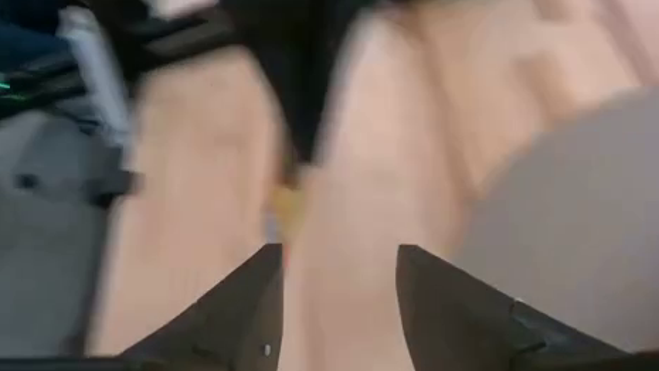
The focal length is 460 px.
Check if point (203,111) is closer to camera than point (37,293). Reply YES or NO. YES
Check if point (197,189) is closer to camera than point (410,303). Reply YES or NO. NO
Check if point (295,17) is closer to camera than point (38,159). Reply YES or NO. YES
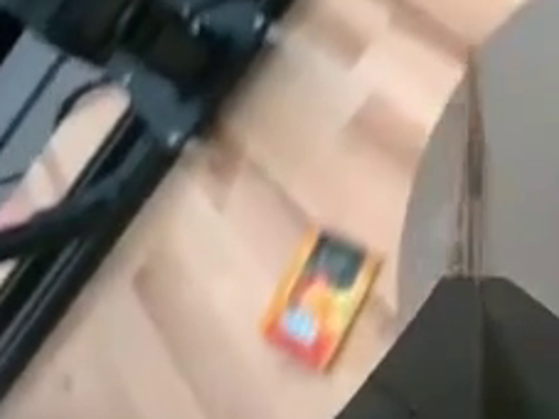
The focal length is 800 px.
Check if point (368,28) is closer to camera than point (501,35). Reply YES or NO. NO
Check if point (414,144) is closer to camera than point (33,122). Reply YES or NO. YES
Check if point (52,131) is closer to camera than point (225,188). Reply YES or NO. NO
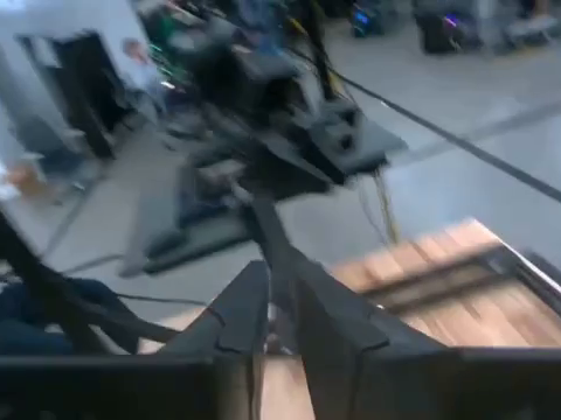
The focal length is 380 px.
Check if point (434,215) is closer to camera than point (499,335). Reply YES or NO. NO
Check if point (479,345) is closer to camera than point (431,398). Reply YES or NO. NO
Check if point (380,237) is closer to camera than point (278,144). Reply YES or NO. NO
